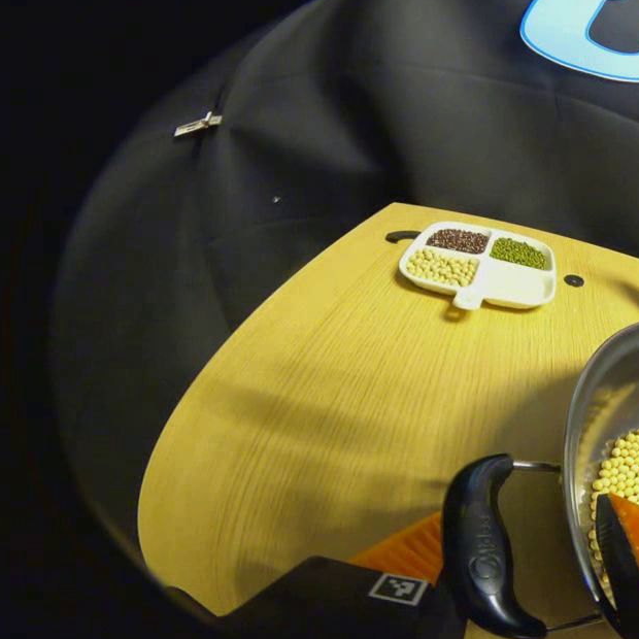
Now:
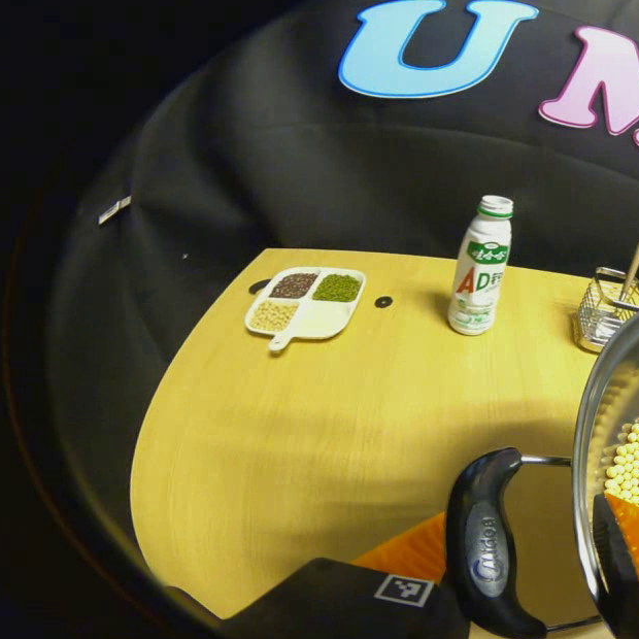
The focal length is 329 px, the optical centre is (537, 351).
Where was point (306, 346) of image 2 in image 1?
[497, 315]
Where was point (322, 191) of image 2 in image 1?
[480, 149]
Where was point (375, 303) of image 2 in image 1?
[565, 280]
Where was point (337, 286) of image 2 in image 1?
[517, 251]
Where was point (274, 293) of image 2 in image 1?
[433, 244]
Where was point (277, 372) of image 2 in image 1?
[463, 343]
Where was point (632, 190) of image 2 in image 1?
out of view
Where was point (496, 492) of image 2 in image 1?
on the gripper
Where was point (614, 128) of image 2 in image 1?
out of view
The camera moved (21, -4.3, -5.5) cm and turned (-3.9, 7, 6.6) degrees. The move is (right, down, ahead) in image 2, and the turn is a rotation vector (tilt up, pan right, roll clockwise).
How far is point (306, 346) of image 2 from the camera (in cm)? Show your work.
In image 1: (497, 315)
Lens distortion: too large to triangulate
Estimated depth ≈ 33.5 cm
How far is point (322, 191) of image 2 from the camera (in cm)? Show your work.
In image 1: (480, 149)
Lens distortion: too large to triangulate
Estimated depth ≈ 43.6 cm
